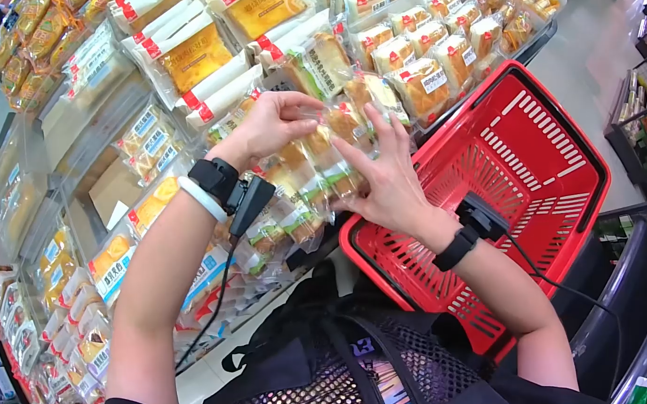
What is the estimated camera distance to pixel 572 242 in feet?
1.167

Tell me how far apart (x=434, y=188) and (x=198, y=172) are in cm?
50.9

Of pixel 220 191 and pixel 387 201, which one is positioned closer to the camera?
pixel 220 191

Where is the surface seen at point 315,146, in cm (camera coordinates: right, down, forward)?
(-1.0, -7.0, 36.2)

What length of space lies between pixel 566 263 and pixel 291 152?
468 millimetres

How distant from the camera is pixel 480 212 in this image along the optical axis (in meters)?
0.309

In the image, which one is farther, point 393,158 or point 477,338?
point 477,338

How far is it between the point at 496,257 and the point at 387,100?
26.1cm

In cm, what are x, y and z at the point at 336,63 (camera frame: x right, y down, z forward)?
(1.8, -21.3, 41.0)

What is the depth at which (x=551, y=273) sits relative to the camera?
356mm

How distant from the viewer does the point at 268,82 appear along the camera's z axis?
0.420 metres

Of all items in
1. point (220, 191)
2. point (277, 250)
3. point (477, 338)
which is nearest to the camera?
point (220, 191)

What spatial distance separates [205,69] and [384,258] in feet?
1.557

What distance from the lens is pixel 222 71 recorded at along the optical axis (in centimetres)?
37.4

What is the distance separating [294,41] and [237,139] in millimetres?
199

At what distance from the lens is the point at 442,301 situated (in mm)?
577

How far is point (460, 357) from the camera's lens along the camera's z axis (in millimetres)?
304

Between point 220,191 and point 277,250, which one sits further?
point 277,250

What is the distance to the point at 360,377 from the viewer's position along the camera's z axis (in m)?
0.215

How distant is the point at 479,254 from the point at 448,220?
54 millimetres

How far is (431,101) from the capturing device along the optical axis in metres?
0.442

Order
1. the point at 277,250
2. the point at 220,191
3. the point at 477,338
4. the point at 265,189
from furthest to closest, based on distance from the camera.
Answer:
1. the point at 477,338
2. the point at 277,250
3. the point at 265,189
4. the point at 220,191

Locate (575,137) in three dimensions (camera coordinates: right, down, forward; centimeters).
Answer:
(47.0, -12.4, 37.9)
